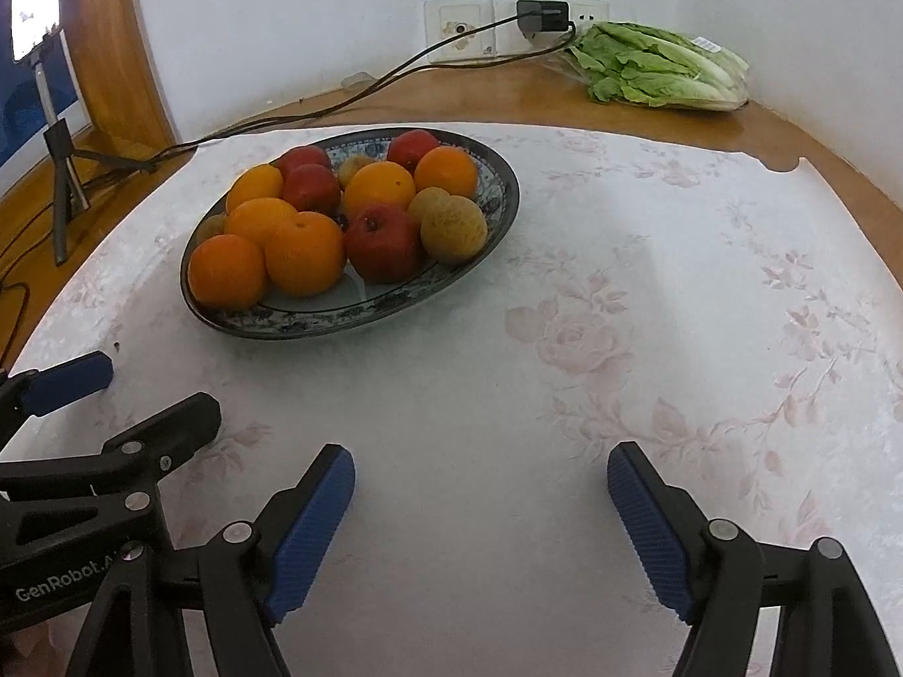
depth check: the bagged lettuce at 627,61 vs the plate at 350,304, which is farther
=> the bagged lettuce
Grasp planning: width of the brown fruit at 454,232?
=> 2.5 centimetres
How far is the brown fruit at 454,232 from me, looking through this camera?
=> 14.5 centimetres
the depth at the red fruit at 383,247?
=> 14.3 centimetres
